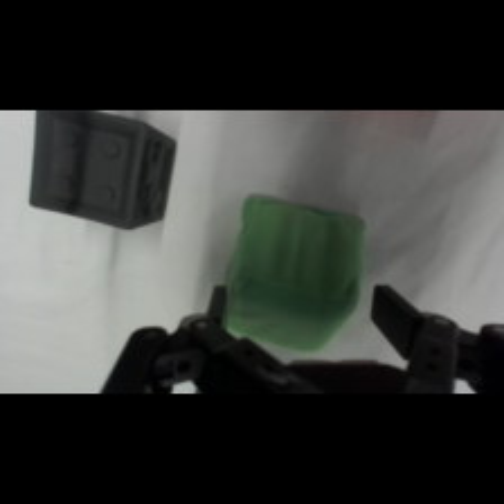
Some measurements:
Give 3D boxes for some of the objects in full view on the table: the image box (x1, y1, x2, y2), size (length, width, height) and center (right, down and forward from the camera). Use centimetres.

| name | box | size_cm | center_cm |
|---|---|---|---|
| dark gray plastic block | [29, 110, 176, 230] | [5.7, 5.4, 5.0] | [-8.3, -4.9, 16.5] |
| green cube | [225, 198, 364, 351] | [8.6, 7.5, 4.6] | [2.5, 1.4, 17.6] |

